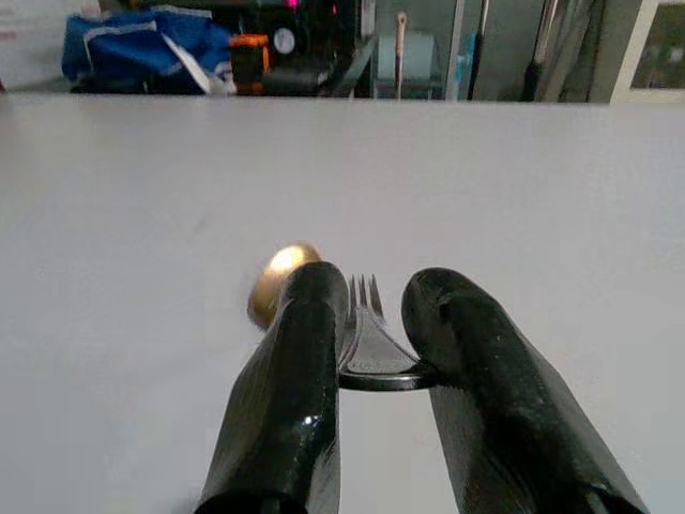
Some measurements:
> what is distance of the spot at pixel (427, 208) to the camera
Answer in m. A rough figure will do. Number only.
0.33
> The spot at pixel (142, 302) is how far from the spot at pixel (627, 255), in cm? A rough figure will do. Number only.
29
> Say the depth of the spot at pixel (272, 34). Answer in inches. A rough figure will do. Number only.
37
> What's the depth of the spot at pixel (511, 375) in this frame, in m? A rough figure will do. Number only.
0.06
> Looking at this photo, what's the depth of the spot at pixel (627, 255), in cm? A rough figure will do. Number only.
27
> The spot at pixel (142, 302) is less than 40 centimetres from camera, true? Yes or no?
Yes.
